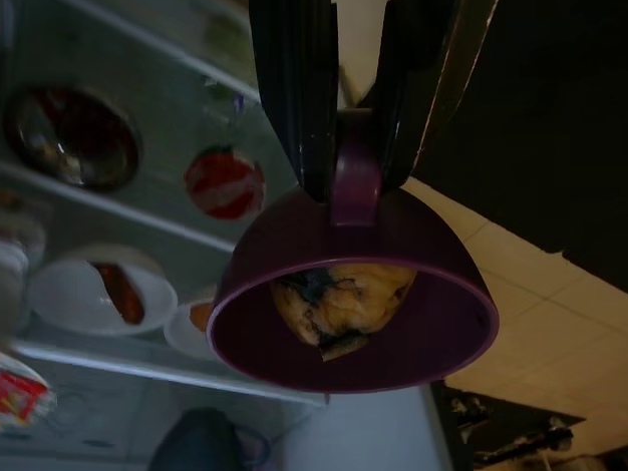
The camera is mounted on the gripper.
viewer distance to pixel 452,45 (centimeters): 6
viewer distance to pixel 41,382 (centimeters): 28
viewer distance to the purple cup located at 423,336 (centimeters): 16
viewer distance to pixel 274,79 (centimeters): 7
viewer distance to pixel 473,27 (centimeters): 6
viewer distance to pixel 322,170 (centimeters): 9
